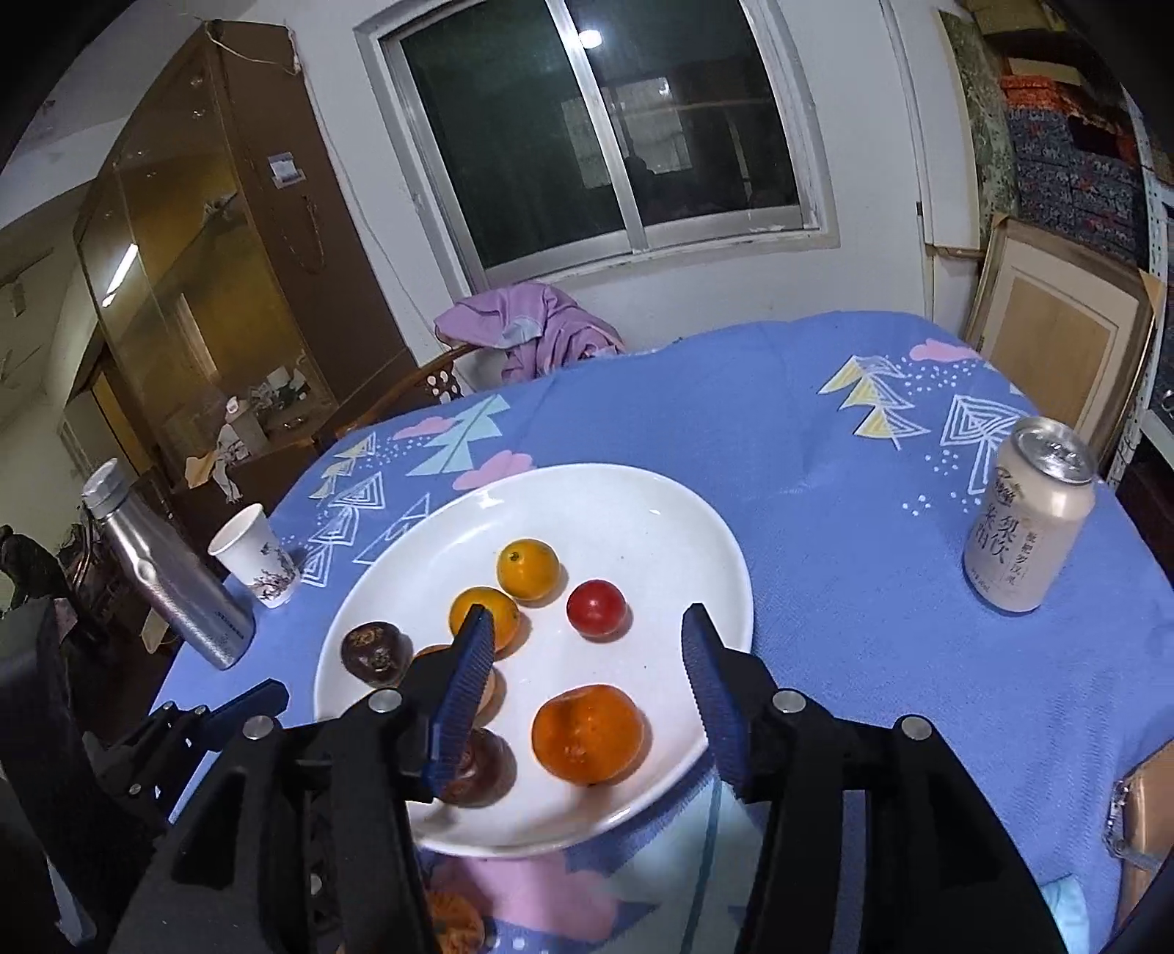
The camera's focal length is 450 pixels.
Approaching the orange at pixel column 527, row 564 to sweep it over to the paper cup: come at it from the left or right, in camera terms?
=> Right
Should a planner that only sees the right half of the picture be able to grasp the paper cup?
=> No
